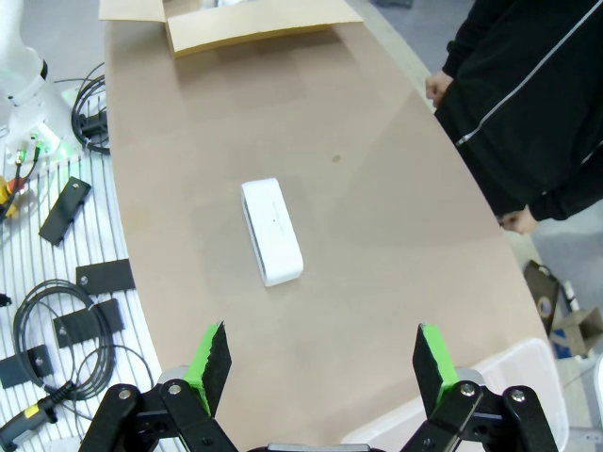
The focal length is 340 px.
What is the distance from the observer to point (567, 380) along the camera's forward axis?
132.8cm

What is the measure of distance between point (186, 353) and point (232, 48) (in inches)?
22.70

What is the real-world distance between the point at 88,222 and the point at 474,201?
2.472 ft

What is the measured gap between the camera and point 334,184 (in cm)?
53.5

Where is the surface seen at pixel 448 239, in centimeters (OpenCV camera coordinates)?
(24.1, 1.1, 52.7)

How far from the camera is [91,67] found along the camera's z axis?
165.0cm

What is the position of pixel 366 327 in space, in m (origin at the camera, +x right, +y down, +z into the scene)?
(0.091, 0.132, 0.461)

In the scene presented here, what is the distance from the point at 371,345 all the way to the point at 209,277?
244 mm

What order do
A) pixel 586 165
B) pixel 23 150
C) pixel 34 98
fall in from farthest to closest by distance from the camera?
1. pixel 23 150
2. pixel 34 98
3. pixel 586 165

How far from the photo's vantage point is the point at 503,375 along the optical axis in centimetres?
45.3

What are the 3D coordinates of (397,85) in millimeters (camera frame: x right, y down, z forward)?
(197, -303, 639)

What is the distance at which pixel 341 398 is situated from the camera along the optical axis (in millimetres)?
422

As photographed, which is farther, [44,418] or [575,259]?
[575,259]

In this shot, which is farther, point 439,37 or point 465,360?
point 439,37

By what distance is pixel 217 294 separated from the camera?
453 millimetres

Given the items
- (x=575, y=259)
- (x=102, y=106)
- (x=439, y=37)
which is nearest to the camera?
(x=102, y=106)

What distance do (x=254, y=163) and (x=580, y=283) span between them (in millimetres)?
2133

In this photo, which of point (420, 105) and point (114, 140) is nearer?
point (114, 140)

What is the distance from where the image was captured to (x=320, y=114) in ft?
1.913

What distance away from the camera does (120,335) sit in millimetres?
542

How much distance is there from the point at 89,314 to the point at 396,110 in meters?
0.692

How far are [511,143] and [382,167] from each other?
0.269 metres

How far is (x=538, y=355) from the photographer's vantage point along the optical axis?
0.382 m
